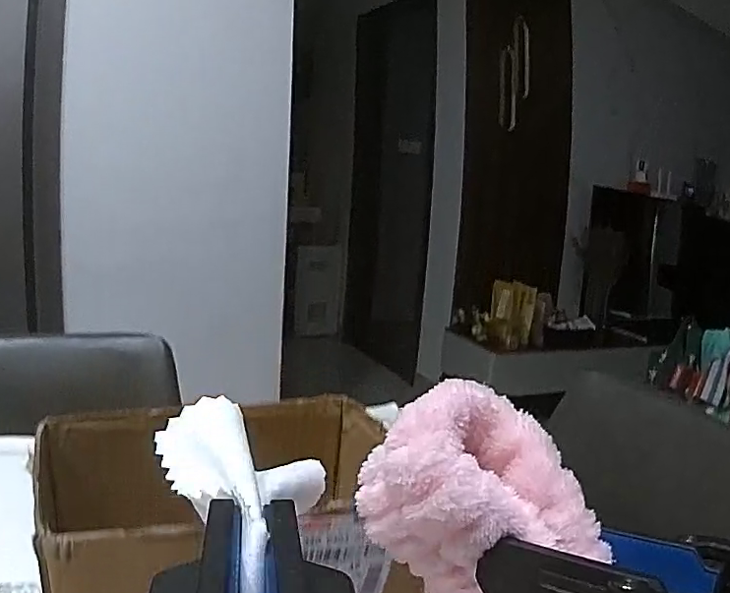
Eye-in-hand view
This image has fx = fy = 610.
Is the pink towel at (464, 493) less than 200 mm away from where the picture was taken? Yes
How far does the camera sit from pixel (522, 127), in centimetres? Maybe 273 cm.
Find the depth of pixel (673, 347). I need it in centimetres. The depth is 139 cm.
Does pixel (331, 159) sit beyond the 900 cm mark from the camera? No
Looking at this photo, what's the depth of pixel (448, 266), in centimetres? Roughly 284 cm from the viewpoint.
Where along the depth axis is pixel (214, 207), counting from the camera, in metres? Depth: 1.49 m.
